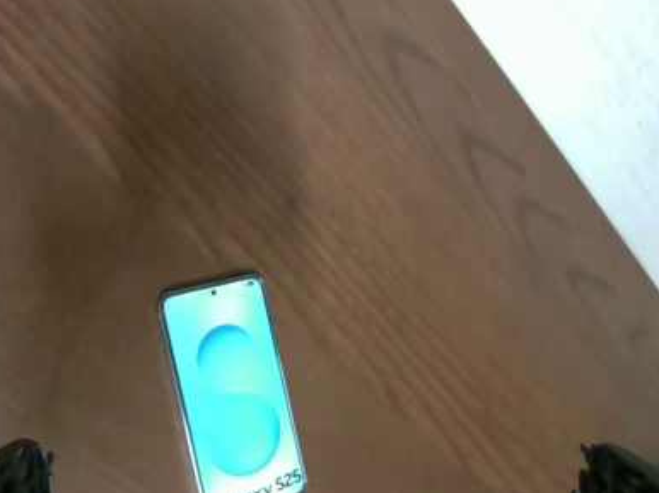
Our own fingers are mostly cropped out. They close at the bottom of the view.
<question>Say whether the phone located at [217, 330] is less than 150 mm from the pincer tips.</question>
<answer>No</answer>
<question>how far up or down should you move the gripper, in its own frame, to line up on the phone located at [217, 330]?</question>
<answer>105 mm down</answer>
